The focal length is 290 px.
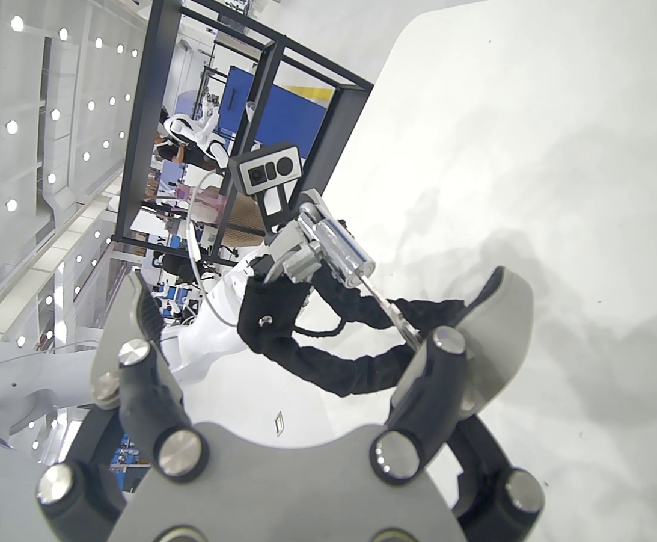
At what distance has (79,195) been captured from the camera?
457.5 centimetres

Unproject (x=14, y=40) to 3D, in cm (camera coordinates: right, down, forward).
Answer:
(-352.2, -260.4, 239.7)

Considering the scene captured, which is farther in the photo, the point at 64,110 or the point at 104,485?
the point at 64,110

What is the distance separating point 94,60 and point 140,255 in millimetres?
3436

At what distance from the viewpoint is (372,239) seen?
45.3cm

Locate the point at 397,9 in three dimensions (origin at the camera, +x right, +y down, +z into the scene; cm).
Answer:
(43.1, -161.8, 163.5)

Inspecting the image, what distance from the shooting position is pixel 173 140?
290.3cm

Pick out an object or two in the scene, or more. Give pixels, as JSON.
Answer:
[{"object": "silver key", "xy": [385, 304]}, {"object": "silver cylinder", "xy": [334, 243]}]

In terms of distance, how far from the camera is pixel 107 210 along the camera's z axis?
4953 mm

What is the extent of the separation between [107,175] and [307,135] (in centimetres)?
541.1

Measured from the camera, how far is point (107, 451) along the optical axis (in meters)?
0.07

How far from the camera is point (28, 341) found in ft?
11.71

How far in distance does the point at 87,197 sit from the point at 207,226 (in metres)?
5.52

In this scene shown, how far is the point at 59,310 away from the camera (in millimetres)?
4096

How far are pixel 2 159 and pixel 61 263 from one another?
5.673 ft

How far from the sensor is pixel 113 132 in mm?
5035

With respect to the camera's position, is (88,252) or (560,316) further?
(88,252)

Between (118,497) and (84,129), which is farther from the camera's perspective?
(84,129)
